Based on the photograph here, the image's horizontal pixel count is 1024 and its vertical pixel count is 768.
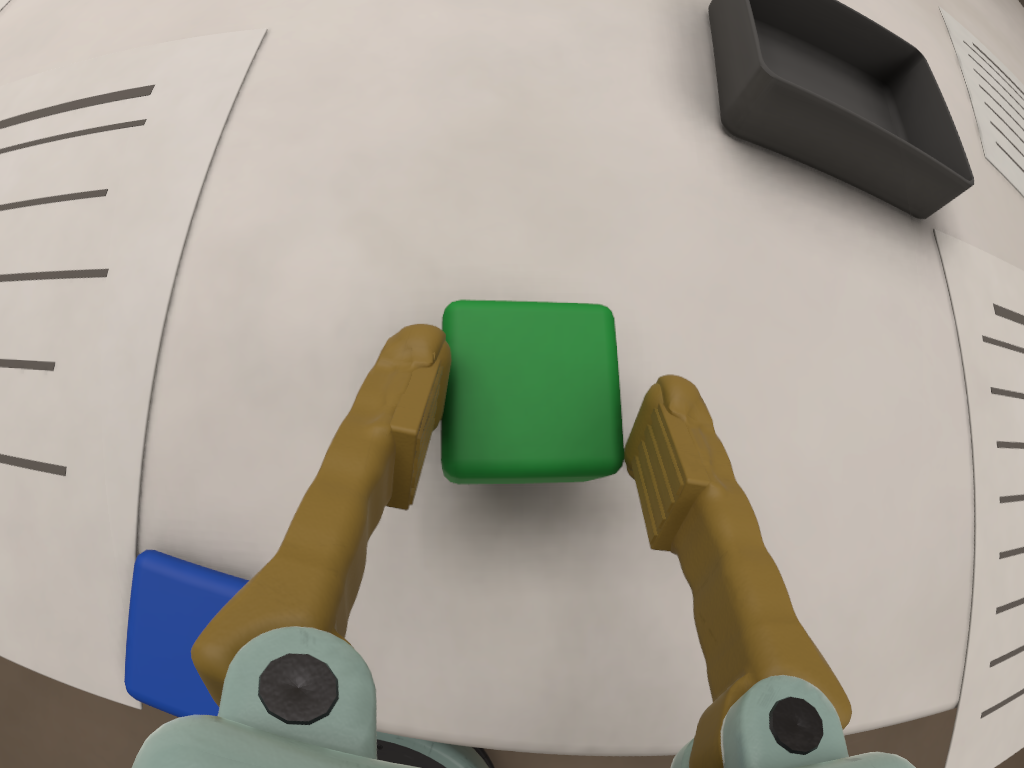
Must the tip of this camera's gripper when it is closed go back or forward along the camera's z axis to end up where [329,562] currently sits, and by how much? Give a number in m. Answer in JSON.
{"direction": "back", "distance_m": 0.067}

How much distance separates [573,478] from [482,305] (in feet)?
0.177

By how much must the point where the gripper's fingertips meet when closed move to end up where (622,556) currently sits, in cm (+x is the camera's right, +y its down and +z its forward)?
(3.3, 5.9, 4.7)

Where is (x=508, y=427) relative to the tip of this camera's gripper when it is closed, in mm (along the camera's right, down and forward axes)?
(-9, 6, -1)

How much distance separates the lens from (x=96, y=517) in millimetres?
158

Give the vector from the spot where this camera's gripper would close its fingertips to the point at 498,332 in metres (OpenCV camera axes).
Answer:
(-0.012, -0.019, 0.005)

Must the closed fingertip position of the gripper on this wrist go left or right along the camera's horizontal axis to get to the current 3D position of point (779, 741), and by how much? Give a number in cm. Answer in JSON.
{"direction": "right", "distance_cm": 2.7}

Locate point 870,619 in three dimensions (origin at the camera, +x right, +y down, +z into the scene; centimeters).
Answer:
(16.8, 11.0, 18.7)

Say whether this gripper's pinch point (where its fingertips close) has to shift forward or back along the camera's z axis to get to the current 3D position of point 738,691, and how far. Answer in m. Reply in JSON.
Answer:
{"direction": "back", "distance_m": 0.071}

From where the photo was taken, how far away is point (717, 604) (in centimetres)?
8.4

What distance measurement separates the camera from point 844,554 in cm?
19.3

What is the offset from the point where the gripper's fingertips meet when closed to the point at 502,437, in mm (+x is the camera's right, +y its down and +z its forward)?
(-10, 9, -1)

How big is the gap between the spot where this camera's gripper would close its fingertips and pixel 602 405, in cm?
1.7

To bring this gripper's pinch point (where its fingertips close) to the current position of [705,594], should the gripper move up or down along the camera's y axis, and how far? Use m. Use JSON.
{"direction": "down", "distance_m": 0.035}

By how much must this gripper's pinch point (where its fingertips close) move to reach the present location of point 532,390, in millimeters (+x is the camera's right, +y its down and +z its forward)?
(-3, -3, 3)

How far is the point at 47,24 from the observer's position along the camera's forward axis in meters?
0.217

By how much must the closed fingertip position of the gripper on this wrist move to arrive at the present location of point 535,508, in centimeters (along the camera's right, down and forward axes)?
(0.0, 4.0, 4.8)

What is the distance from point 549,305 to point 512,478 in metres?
0.049

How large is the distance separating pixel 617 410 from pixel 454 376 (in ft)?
0.147

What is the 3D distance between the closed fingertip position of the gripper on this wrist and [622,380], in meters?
0.073
